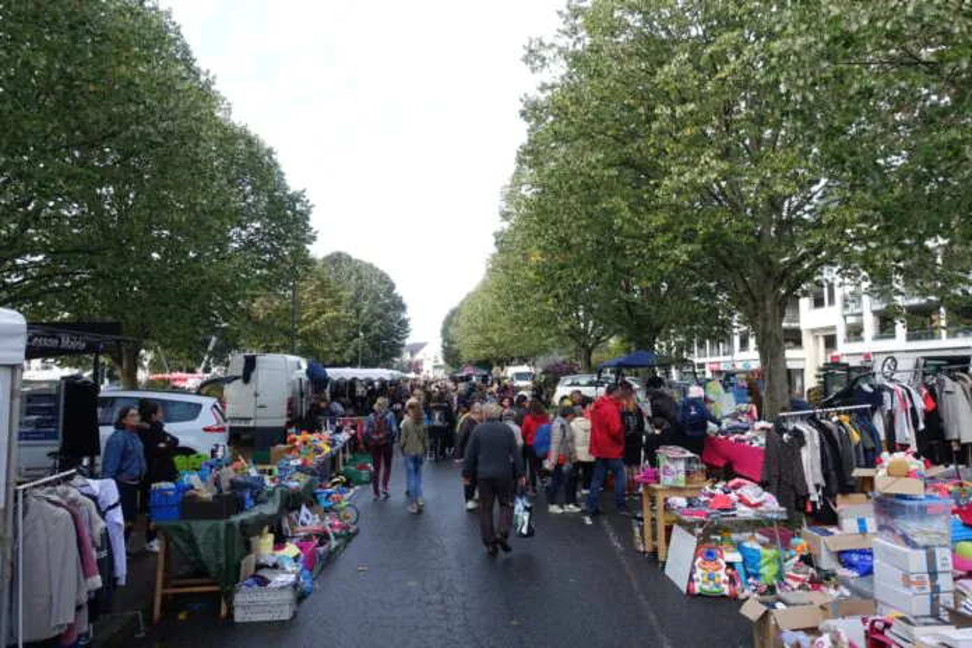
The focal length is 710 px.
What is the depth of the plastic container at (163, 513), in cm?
662.5
